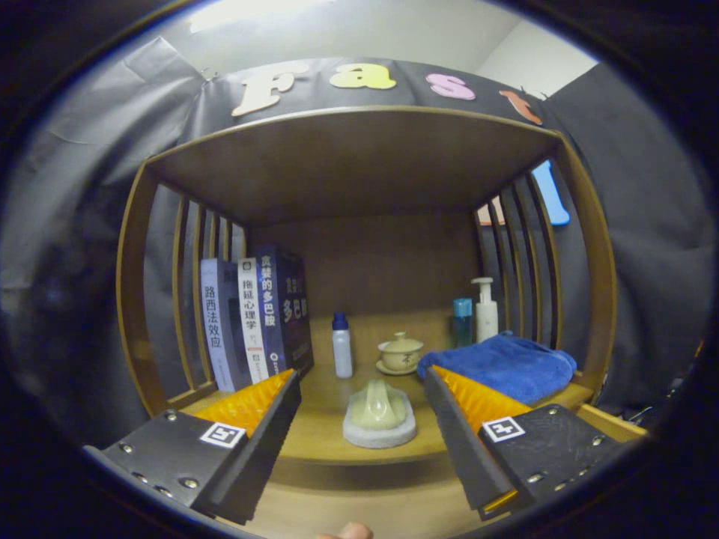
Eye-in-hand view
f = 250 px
### Which object lies further away from the lens, the small bottle at <341, 346> or the folded blue towel at <507, 367>?
small bottle

### Which object lies further away from the lens, the point at <434, 101> or the pale ornament at <379, 415>?
point at <434, 101>

### Which object lies further away from the lens, the lidded cup at <400, 353> or the point at <423, 278>?
point at <423, 278>

### Which object lies further away from the lens, the point at <434, 433> or the point at <255, 379>?
point at <255, 379>

### Which object lies further away from the lens, the point at <422, 148> or the point at <285, 362>?
point at <285, 362>

### How far away from the viewer does the point at <370, 274> sit? [inches]
20.9

